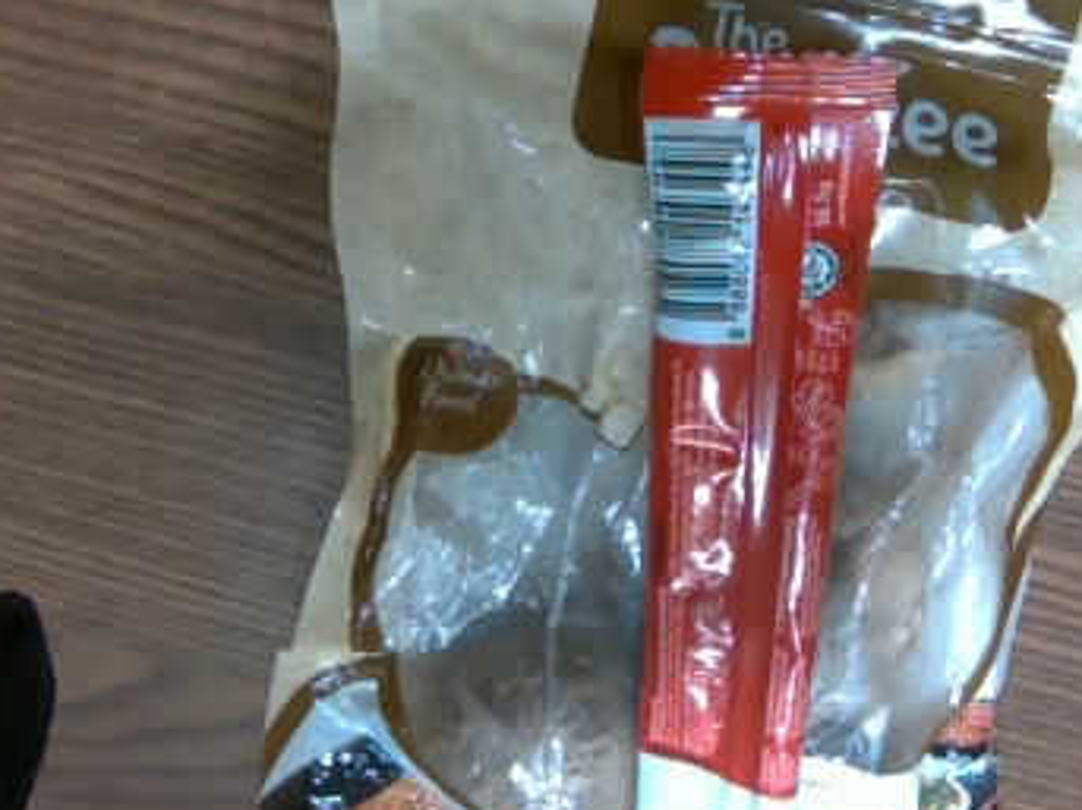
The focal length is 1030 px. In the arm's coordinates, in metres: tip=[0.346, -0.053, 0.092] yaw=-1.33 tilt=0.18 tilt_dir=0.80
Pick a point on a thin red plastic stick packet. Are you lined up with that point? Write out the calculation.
Thin red plastic stick packet: at (768, 127)
Going straight down, the gripper lands at: (610, 368)
Offset right in the image ≈ 0.021 m
Offset up in the image ≈ 0.040 m
Image right, in the arm's axes = (cos(yaw), sin(yaw)) = (cos(-1.33), sin(-1.33)) = (0.238, -0.971)
Image up, in the arm's axes = (-sin(yaw), cos(yaw)) = (0.971, 0.238)
Move = offset right × image right + offset up × image up = 0.021 × (0.238, -0.971) + 0.040 × (0.971, 0.238) = (0.044, -0.011) m
New position = tip + move = (0.346, -0.053) + (0.044, -0.011) = (0.390, -0.064) m
Length of the move = √(0.044² + (-0.011)²) = 0.045 m
Lined up (within 0.02 m)? 0.045 ≥ 0.02, so no
